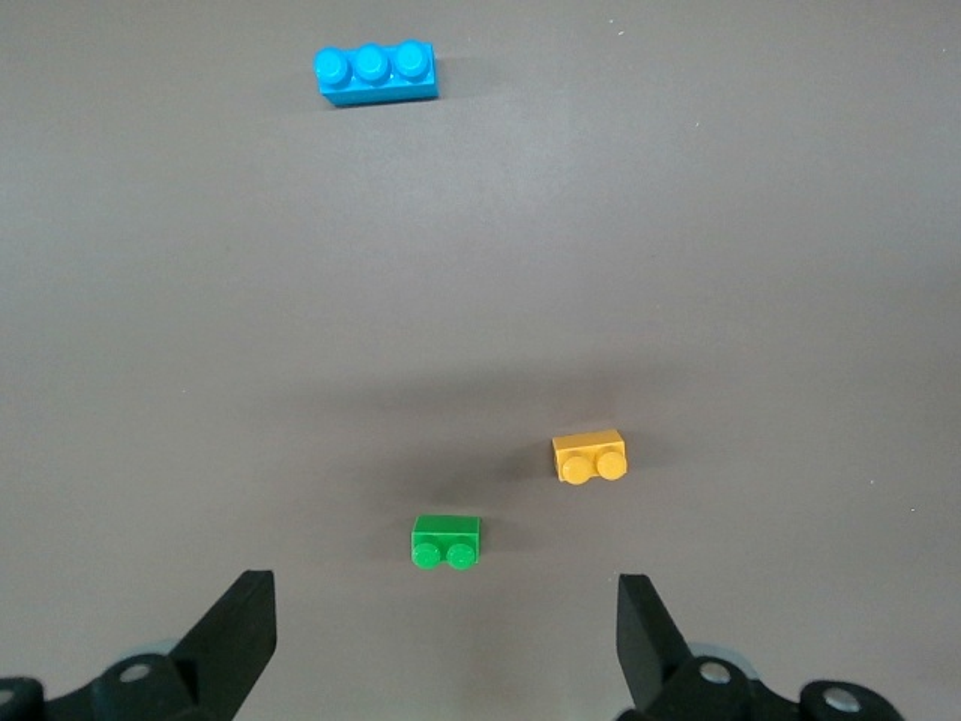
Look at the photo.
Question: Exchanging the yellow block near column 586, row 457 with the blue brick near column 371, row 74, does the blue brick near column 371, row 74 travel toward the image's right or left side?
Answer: right

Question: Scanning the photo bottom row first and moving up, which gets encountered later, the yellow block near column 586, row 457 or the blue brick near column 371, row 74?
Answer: the blue brick

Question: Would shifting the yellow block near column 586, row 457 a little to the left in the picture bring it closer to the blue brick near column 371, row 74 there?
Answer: yes

